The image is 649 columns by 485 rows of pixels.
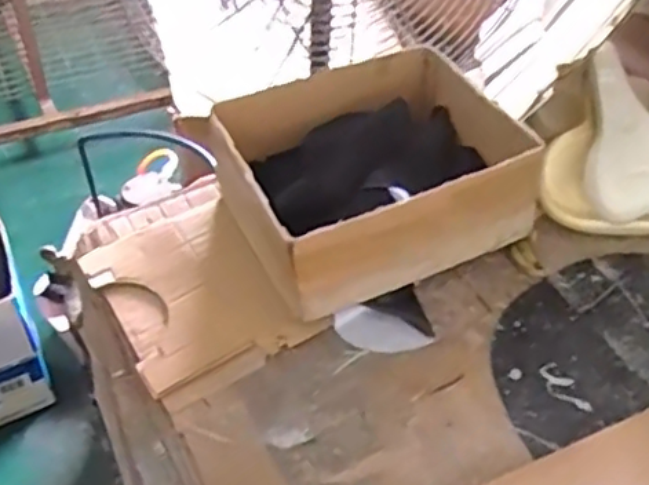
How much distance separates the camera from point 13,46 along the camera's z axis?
254.8 cm

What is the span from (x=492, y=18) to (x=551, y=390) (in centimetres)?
79.4

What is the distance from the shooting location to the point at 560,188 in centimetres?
99.5

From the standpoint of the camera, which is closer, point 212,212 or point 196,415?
point 196,415

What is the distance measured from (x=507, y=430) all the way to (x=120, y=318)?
1.527 feet

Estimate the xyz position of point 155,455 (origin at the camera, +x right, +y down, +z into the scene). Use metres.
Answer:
(-0.181, 0.227, 0.830)

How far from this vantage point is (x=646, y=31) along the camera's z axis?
1440 mm

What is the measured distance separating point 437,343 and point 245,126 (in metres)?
0.364

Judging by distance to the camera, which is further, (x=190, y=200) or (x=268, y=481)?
(x=190, y=200)

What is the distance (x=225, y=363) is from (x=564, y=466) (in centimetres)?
37.5

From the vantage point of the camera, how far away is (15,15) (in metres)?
2.468

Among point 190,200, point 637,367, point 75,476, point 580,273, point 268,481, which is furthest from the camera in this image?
point 75,476

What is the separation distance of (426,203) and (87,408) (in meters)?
1.253

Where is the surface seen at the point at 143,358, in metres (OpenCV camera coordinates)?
(-0.207, 0.133, 0.889)

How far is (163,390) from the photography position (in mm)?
859

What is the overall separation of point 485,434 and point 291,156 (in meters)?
0.442

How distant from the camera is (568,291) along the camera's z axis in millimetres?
947

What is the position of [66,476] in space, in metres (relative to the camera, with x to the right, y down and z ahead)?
(-0.544, 0.493, 1.641)

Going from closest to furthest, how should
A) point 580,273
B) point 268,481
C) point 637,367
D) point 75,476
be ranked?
point 268,481 < point 637,367 < point 580,273 < point 75,476

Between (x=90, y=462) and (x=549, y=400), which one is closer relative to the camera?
(x=549, y=400)

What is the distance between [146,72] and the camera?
2816mm

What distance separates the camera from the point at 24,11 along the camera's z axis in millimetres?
2549

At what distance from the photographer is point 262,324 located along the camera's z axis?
896 millimetres
